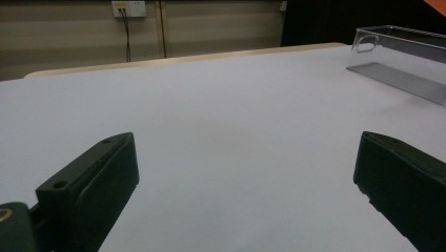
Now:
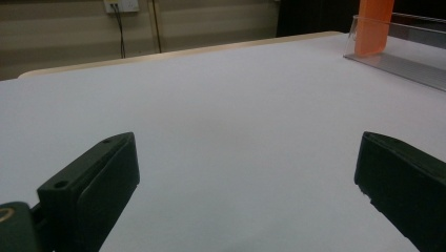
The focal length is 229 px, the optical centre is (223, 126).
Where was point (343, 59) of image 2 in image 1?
[346, 70]
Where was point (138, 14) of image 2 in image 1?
[145, 19]
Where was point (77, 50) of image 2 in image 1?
[83, 53]
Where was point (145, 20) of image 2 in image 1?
[152, 25]
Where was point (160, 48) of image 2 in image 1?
[165, 54]
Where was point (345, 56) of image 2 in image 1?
[348, 67]
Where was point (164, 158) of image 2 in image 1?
[163, 162]
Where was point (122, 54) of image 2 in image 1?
[127, 58]
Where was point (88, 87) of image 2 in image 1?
[92, 89]
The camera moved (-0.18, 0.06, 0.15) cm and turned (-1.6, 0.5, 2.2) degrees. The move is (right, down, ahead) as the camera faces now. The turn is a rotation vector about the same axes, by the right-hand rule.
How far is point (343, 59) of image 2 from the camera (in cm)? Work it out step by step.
Match in image 1: (346, 70)
Lens distortion: small
With the camera's turn undone = (346, 70) rotated by (1.6, -0.5, -2.2) degrees = (342, 59)
Disparity in x = 342 - 343 = -1 px, too small to triangulate
Estimated depth ≈ 43.1 cm
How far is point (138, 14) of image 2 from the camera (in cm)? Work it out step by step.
Match in image 1: (145, 19)
Lens distortion: small
With the camera's turn undone = (145, 19) rotated by (1.6, -0.5, -2.2) degrees = (137, 14)
Disparity in x = 137 - 138 = -1 px, too small to triangulate
Estimated depth ≈ 131.1 cm
